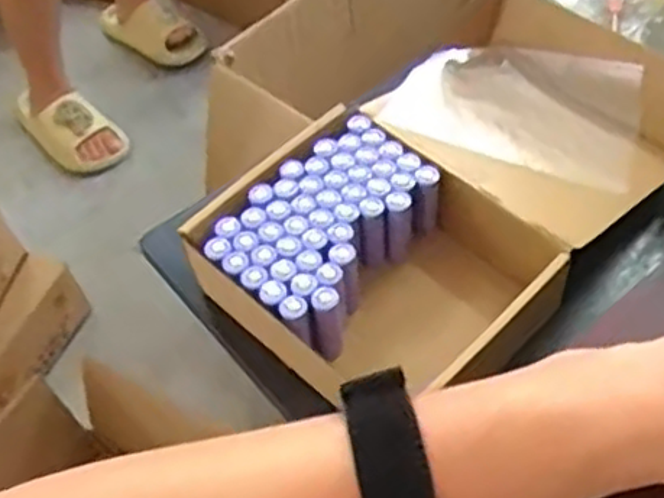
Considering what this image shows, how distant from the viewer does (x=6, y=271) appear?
45.98 inches

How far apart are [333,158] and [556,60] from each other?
173 millimetres

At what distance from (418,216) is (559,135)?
0.113 meters

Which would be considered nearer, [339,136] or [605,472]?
[605,472]

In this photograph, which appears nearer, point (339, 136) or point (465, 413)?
point (465, 413)

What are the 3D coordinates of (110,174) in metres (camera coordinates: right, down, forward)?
(-0.369, -0.124, 1.466)

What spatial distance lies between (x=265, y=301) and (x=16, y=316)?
2.794 feet

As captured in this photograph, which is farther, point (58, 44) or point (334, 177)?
point (58, 44)

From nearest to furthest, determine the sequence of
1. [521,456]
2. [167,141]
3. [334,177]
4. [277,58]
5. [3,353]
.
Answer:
[521,456] < [334,177] < [277,58] < [3,353] < [167,141]

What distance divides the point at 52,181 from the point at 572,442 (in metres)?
1.320

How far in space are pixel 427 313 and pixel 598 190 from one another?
120 mm

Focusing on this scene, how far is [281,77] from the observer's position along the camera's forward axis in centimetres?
110.4

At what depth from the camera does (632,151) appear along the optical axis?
51.6 cm

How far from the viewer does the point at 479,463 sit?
25.1cm

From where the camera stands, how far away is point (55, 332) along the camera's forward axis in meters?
1.241

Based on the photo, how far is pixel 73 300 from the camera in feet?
4.080

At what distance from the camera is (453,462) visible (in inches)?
9.88

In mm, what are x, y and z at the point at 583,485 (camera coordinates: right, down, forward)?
(77, 72, 256)

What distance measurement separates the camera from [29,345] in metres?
1.226

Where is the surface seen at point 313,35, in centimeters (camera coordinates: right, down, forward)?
(-2.3, -26.8, 108.4)

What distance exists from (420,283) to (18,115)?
45.01 inches

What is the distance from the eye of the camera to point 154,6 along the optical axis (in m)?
1.540

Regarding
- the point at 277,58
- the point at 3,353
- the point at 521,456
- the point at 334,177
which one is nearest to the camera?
the point at 521,456
